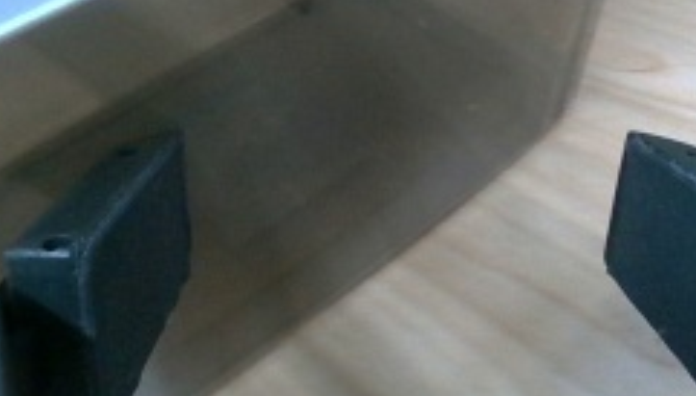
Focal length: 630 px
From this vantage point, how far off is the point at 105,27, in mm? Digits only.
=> 73
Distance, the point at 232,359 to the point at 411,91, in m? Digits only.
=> 0.081
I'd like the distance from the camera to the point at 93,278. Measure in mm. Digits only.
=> 65
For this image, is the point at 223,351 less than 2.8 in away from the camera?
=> No
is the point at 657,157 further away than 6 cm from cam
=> Yes
